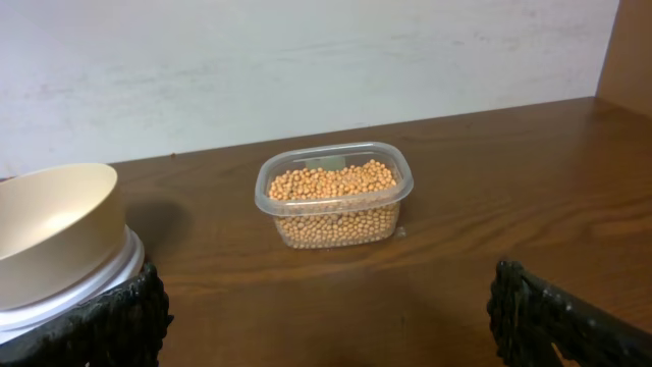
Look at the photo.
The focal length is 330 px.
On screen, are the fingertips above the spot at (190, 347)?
yes

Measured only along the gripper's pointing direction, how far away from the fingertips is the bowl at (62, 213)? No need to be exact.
10 inches

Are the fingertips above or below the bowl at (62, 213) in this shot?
below

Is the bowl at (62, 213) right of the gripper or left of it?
left

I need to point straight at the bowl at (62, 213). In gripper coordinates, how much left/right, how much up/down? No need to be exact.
left by 12 inches; down by 5 inches

